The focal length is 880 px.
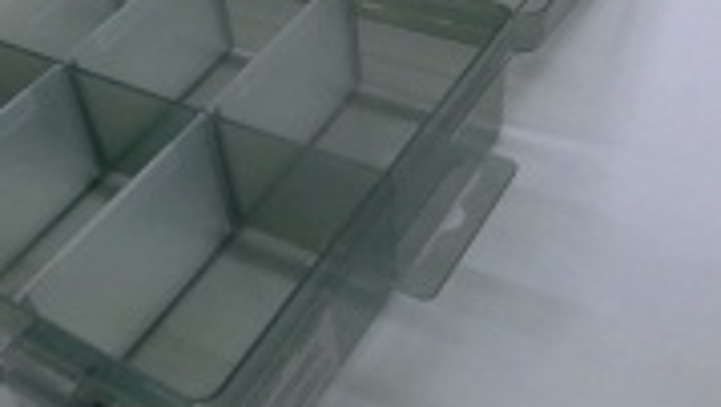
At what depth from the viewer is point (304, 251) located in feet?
0.733

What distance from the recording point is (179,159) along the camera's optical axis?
19.9 cm

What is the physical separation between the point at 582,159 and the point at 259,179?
89mm

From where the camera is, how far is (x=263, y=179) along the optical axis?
210mm

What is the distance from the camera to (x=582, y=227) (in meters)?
0.226

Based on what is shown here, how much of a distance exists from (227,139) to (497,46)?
0.069m

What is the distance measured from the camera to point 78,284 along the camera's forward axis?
18.1cm

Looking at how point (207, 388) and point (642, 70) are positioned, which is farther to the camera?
point (642, 70)

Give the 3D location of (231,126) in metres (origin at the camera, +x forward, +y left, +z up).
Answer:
(0.201, 0.030, 0.018)

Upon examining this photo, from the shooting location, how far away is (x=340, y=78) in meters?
0.256

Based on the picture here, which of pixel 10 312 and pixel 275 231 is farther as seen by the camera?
pixel 275 231

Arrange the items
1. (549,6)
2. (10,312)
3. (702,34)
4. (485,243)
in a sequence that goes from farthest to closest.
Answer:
(702,34) > (549,6) > (485,243) > (10,312)

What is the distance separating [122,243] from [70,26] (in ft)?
0.408

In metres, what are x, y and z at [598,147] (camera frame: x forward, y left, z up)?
(0.244, -0.063, 0.016)

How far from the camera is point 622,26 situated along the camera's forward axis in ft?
0.914

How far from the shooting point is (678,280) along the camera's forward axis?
0.696 ft

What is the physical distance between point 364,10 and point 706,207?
0.337 feet

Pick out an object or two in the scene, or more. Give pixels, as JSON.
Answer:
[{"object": "smoky clear compartment box", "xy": [106, 143]}]
